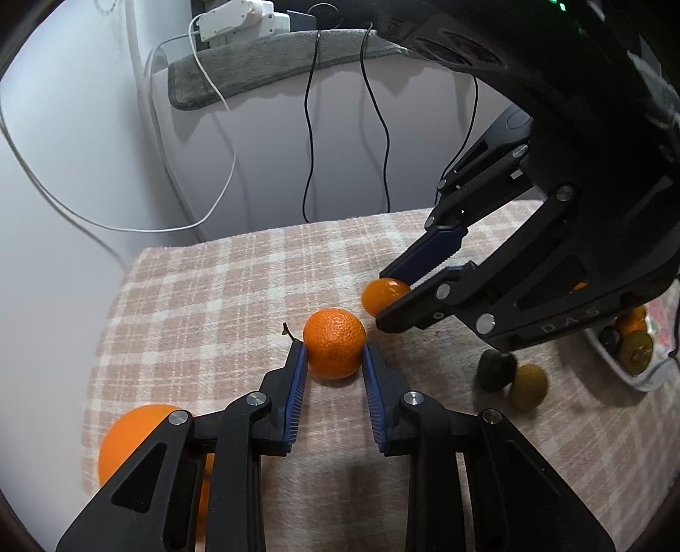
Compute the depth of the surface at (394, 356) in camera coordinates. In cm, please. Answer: 14.5 centimeters.
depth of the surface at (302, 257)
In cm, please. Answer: 20.3 centimeters.
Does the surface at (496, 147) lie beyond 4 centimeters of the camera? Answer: Yes.
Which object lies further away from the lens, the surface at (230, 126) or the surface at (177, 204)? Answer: The surface at (177, 204).
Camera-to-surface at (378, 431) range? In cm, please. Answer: 7.2 centimeters.
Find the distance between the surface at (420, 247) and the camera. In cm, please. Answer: 13.0 centimeters.
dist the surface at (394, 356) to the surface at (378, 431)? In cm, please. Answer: 7.6 centimeters.
